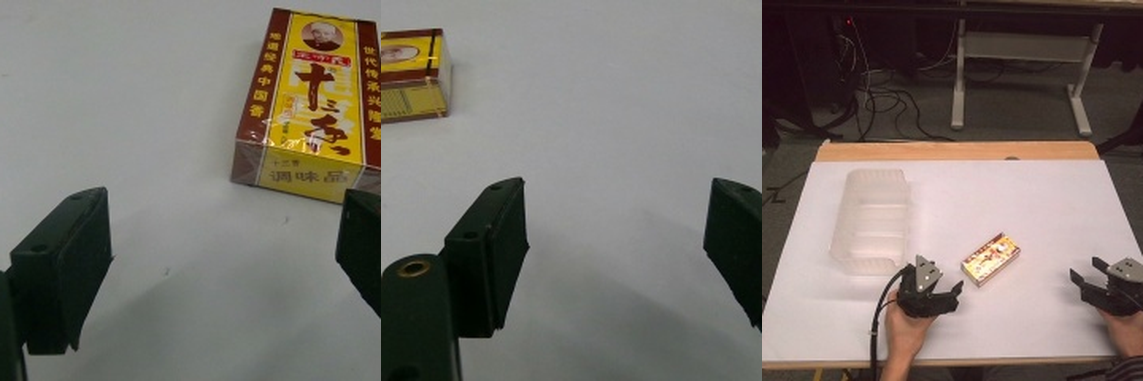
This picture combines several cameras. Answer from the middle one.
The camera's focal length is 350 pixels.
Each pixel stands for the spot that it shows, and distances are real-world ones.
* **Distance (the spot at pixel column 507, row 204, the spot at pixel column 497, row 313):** 25mm
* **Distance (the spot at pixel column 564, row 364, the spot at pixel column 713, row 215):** 64mm
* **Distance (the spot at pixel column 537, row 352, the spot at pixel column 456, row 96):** 154mm
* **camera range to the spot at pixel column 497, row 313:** 75mm
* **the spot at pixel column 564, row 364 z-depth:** 107mm
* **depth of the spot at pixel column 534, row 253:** 134mm
